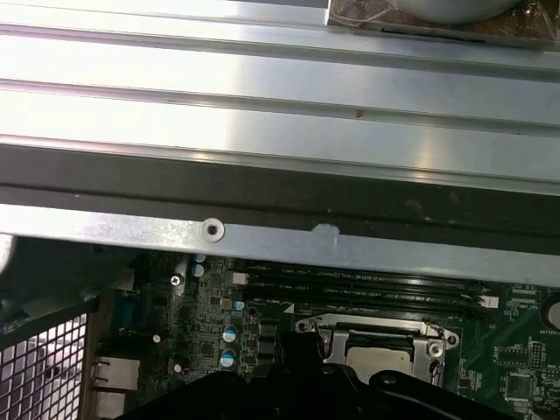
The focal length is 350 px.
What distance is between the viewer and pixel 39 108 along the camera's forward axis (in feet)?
0.805

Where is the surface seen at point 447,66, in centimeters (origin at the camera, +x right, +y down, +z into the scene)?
(12.2, -10.5, 24.6)

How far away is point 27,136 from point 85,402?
0.184 m

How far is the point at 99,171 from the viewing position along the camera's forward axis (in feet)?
0.229

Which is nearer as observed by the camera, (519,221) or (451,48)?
(519,221)

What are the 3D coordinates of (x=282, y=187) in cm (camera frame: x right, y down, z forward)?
(0.1, -0.5, 7.0)

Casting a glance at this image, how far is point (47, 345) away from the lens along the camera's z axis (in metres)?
0.152

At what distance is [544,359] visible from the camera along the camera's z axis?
216mm

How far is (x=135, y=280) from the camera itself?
0.648 feet

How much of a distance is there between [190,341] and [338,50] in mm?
222

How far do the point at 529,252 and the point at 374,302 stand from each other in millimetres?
154

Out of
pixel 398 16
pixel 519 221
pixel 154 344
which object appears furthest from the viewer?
pixel 398 16

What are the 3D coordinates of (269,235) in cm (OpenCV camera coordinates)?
(-0.2, 0.4, 7.0)

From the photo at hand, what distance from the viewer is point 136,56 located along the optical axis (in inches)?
9.72

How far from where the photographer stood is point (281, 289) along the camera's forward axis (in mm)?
217

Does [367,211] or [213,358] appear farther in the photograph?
[213,358]

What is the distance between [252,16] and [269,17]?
1.2cm

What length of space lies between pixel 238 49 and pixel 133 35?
76mm

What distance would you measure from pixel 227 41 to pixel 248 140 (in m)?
0.074

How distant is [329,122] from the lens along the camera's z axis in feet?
0.812

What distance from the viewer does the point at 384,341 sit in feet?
0.695

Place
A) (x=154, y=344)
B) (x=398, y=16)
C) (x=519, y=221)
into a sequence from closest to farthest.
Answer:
1. (x=519, y=221)
2. (x=154, y=344)
3. (x=398, y=16)

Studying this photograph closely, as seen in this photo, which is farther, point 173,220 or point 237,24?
point 237,24
